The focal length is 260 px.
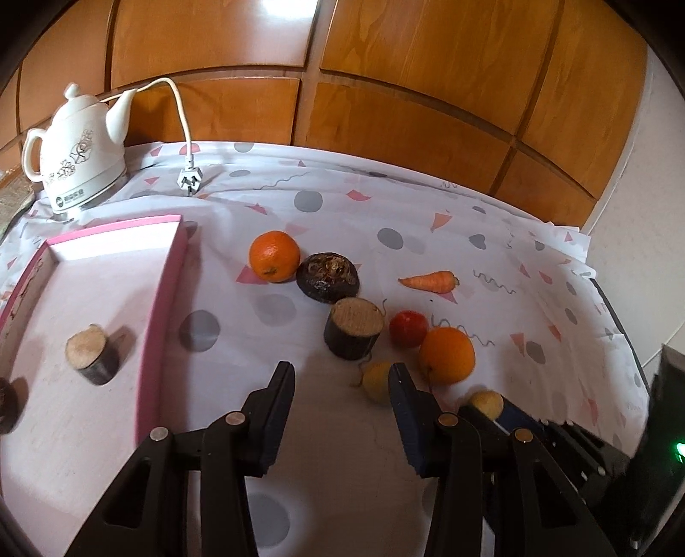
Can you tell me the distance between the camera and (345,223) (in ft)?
0.910

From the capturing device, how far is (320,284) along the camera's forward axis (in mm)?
188

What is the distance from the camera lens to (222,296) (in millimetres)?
175

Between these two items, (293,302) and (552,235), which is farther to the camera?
(552,235)

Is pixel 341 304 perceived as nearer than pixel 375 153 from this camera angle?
Yes

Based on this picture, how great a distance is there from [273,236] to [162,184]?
0.239 metres

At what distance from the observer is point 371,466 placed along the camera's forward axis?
0.123 metres

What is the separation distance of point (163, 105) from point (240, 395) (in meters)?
0.456

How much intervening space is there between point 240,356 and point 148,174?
352 mm

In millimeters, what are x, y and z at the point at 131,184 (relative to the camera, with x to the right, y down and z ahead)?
(-304, -167, 265)

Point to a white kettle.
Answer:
(79, 146)

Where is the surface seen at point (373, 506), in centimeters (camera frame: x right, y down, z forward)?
(1.8, 11.0, 10.7)

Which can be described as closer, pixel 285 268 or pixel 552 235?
pixel 285 268

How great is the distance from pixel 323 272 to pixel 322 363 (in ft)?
0.218

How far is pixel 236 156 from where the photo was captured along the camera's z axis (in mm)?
328

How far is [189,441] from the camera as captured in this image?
68mm

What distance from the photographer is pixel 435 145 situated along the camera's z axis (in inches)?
14.56

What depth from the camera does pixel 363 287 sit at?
8.72 inches

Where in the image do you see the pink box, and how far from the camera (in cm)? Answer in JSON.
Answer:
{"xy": [165, 274], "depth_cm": 14.5}
